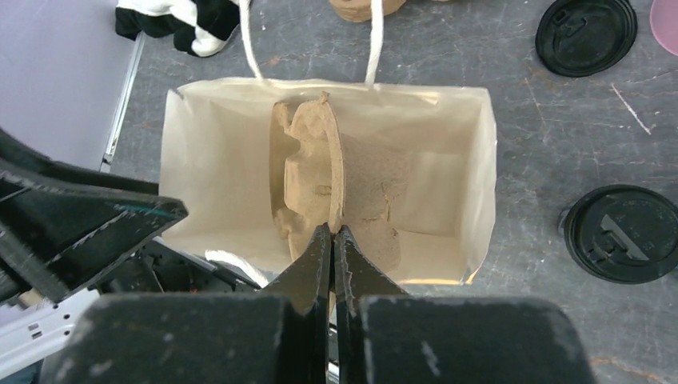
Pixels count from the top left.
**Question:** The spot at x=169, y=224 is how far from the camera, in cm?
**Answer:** 22.9 cm

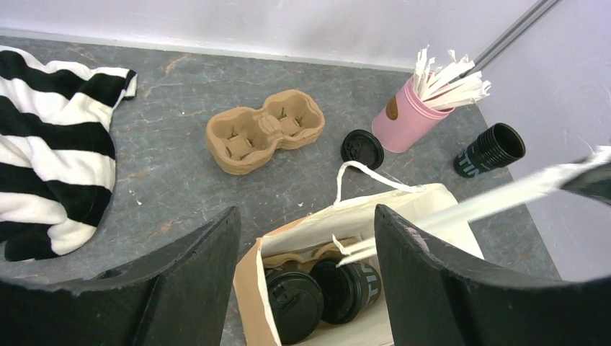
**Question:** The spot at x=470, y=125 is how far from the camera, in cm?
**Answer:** 84.8 cm

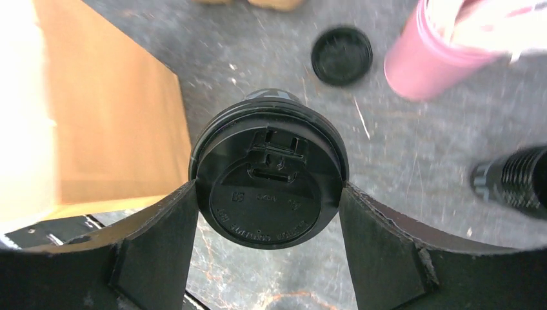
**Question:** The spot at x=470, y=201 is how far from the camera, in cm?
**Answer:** 41.3 cm

